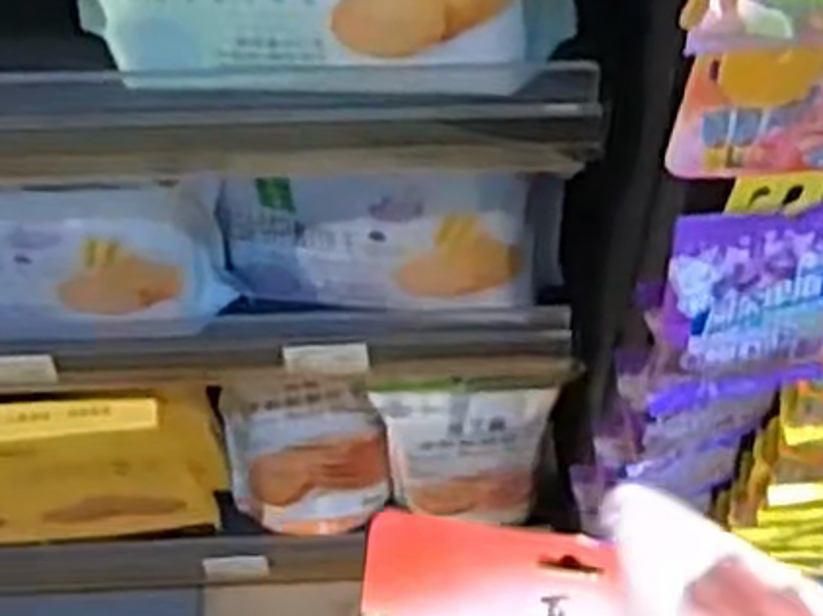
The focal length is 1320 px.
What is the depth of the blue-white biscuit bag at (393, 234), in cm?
97.4
